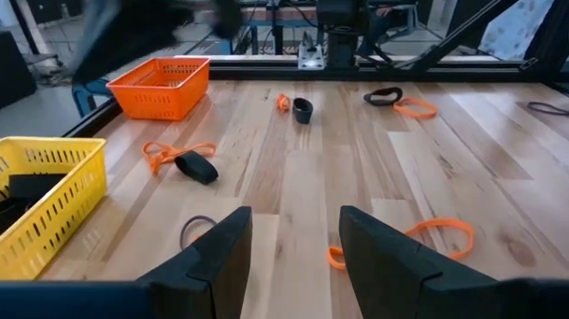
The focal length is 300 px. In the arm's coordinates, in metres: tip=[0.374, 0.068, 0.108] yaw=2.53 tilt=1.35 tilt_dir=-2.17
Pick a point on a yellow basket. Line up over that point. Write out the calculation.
Yellow basket: pixel (11, 256)
Where the gripper would land: below the picture
Gap right in the picture ≈ -0.192 m
Gap up in the picture ≈ 0.057 m
Picture right, in the arm's axes = (cos(yaw), sin(yaw)) = (cos(2.53), sin(2.53)) = (-0.819, 0.574)
Picture up, in the arm's axes = (-sin(yaw), cos(yaw)) = (-0.574, -0.819)
Move = gap right × picture right + gap up × picture up = -0.192 × (-0.819, 0.574) + 0.057 × (-0.574, -0.819) = (0.125, -0.157) m
Goal = tip + move = (0.374, 0.068) + (0.125, -0.157) = (0.499, -0.089) m
Length of the move = √(0.125² + (-0.157)²) = 0.201 m
Already lined up (within 0.02 m)? 0.201 ≥ 0.02, so no
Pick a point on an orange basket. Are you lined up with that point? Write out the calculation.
Orange basket: pixel (161, 90)
Where the gripper would land: below the picture
Gap right in the picture ≈ -0.169 m
Gap up in the picture ≈ 0.336 m
Picture right, in the arm's axes = (cos(yaw), sin(yaw)) = (cos(2.53), sin(2.53)) = (-0.819, 0.574)
Picture up, in the arm's axes = (-sin(yaw), cos(yaw)) = (-0.574, -0.819)
Move = gap right × picture right + gap up × picture up = -0.169 × (-0.819, 0.574) + 0.336 × (-0.574, -0.819) = (-0.054, -0.372) m
Goal = tip + move = (0.374, 0.068) + (-0.054, -0.372) = (0.320, -0.304) m
Length of the move = √((-0.054)² + (-0.372)²) = 0.376 m
Lined up (within 0.02 m)? 0.376 ≥ 0.02, so no
